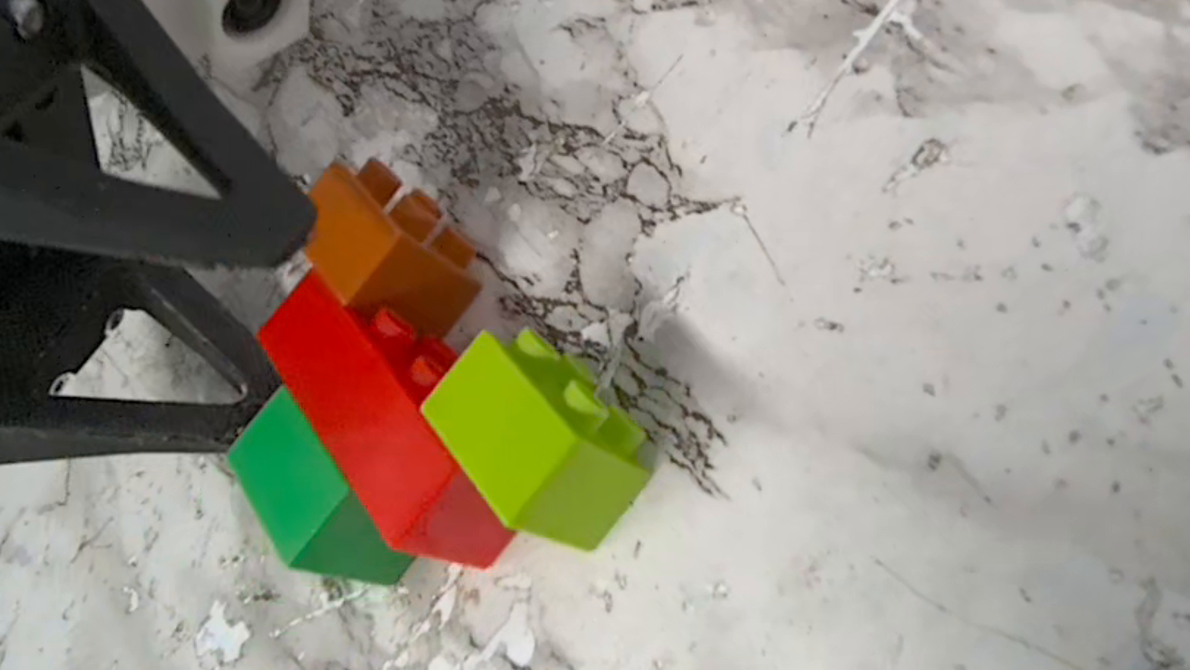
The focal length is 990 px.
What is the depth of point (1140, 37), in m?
0.19
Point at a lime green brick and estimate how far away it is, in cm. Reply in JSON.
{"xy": [547, 448], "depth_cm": 17.1}
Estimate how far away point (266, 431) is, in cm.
20.2
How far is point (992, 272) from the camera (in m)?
0.18
